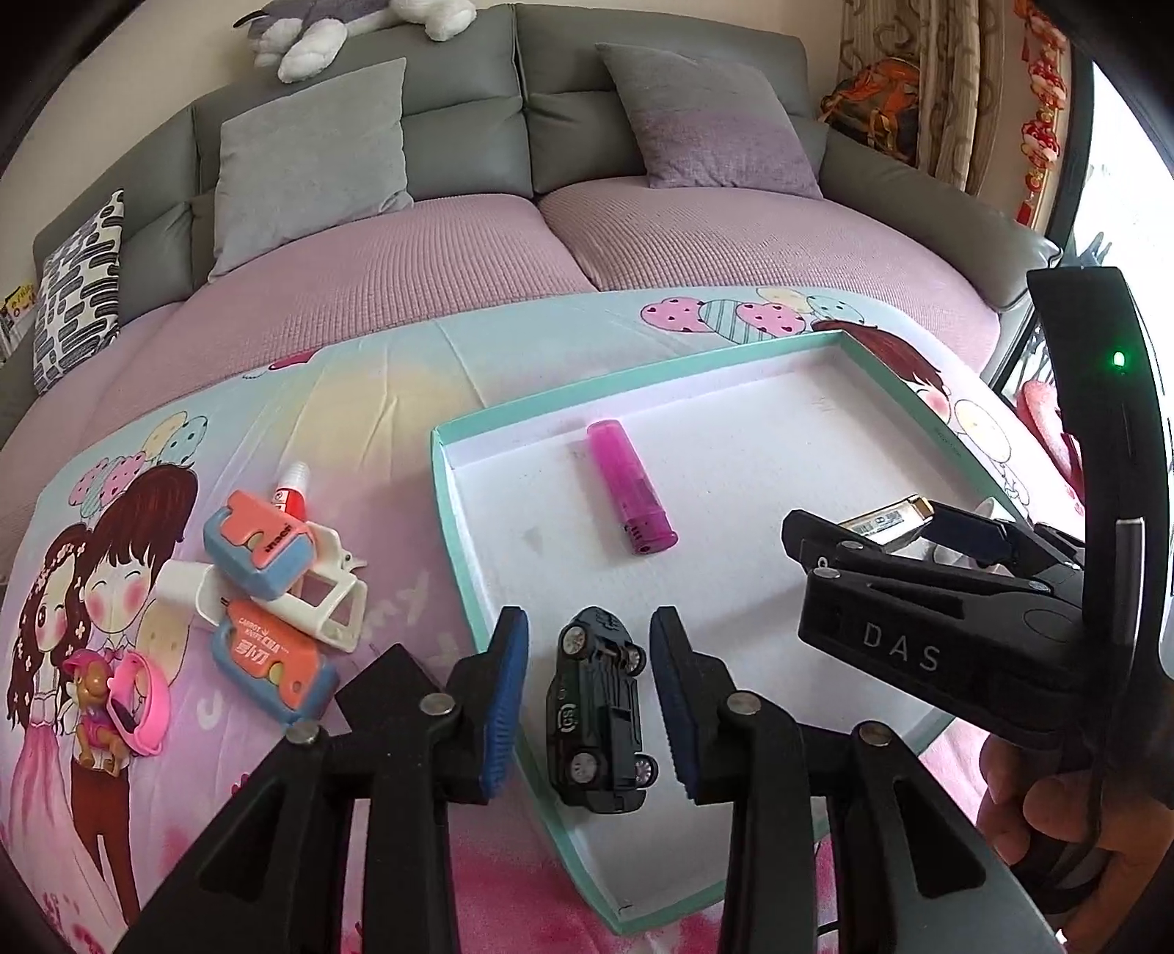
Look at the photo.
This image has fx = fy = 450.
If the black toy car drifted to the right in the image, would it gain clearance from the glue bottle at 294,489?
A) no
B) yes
B
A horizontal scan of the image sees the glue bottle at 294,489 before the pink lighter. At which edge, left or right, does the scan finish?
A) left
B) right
B
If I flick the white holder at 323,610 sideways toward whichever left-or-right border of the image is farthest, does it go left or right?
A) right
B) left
A
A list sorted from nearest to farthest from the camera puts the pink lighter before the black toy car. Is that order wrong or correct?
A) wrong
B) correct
A
